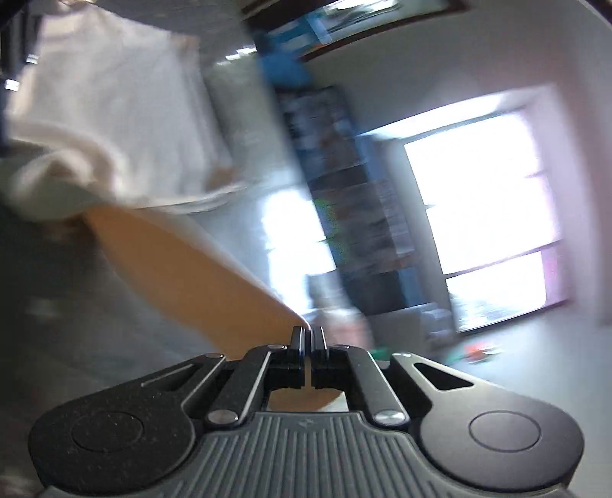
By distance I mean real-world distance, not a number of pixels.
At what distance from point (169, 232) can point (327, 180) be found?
1.77m

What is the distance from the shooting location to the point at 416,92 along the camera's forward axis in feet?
5.49

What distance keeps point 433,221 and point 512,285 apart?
1135 mm

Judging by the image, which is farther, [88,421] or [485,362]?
[485,362]

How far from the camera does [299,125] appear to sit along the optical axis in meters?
1.57

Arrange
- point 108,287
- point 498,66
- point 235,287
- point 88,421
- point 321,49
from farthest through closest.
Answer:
point 321,49 → point 498,66 → point 108,287 → point 235,287 → point 88,421

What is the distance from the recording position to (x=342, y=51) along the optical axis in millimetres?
1749

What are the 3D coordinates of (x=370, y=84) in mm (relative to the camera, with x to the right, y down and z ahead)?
(477, -1328, 1759)

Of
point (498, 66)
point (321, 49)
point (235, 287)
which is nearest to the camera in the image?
point (235, 287)

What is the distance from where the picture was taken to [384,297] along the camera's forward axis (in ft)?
6.34

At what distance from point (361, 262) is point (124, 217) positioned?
1.74 metres

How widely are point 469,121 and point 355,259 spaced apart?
189.9 centimetres

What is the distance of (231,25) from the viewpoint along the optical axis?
0.47 meters

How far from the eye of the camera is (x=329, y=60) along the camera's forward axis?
1795 mm

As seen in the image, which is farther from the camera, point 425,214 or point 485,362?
point 425,214

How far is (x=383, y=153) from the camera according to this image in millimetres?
2099

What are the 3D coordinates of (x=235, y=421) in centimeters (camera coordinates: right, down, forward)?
(-1.5, 3.4, 5.4)

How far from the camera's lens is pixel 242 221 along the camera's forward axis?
35.0 cm

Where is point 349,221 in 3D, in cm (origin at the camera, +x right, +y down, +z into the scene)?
(27.4, -27.1, 176.6)

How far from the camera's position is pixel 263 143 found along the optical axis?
46.0 cm

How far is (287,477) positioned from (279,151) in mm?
538

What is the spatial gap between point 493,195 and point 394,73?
1.50 m

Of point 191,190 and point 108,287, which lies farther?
point 191,190
